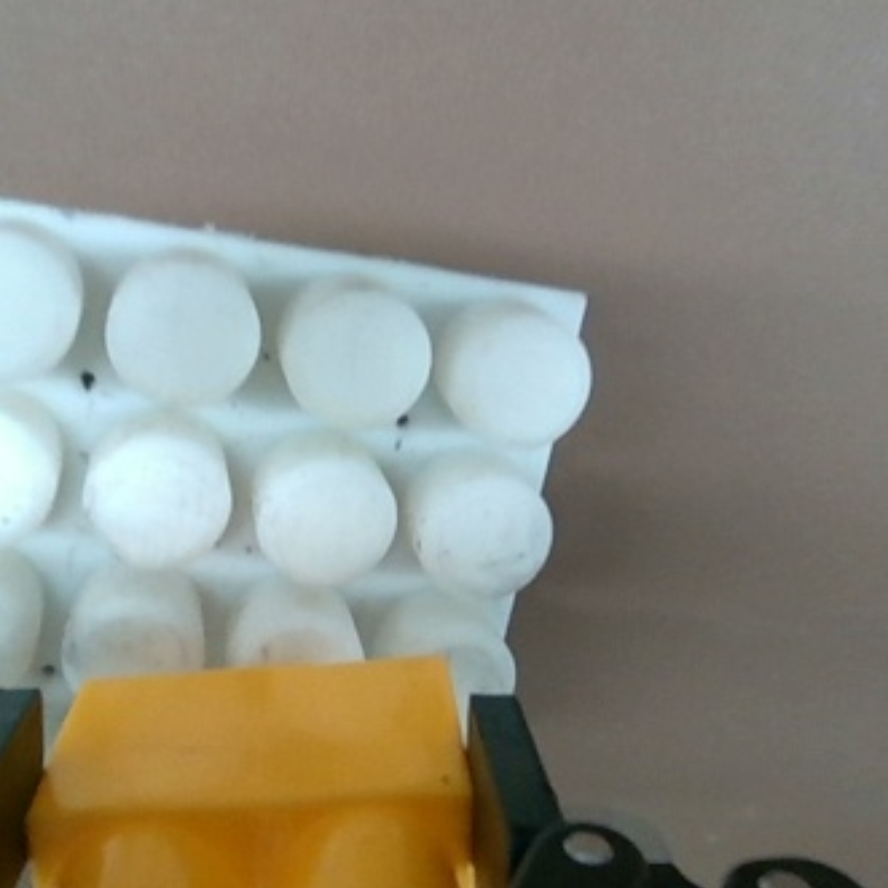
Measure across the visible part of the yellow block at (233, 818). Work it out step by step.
True span ≈ 6.0 cm
Endpoints: (28, 818), (473, 818)
Apparent span = 473 - 28 = 445 px
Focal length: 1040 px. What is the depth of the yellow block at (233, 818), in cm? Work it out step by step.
Distance = focal length × true span / apparent span = 1040 × 6.0 / 445 = 14.0 cm
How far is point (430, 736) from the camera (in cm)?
14.9
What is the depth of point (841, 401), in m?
0.23
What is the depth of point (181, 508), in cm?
18.7
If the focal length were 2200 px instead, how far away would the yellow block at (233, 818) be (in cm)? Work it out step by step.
Distance = focal length × true span / apparent span = 2200 × 6.0 / 445 = 29.7 cm
